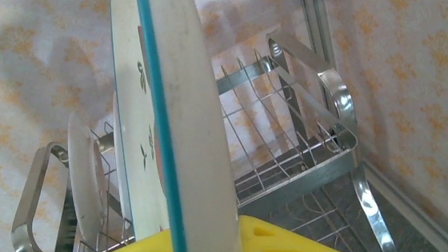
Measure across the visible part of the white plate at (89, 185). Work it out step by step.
True size ~ 14.4 cm
Edge pixels: (79, 117), (96, 238)
Size in the image = sqrt((96 - 79)**2 + (238 - 117)**2) = 122 px
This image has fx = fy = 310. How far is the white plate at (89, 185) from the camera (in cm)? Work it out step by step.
Distance = focal length * true size / size in the image = 310 * 14.4 / 122 = 36.6 cm
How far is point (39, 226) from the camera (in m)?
0.691
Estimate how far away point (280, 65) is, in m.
0.508
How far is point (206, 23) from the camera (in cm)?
57.6
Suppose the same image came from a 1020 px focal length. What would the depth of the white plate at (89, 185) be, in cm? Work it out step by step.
Distance = focal length * true size / size in the image = 1020 * 14.4 / 122 = 120.4 cm
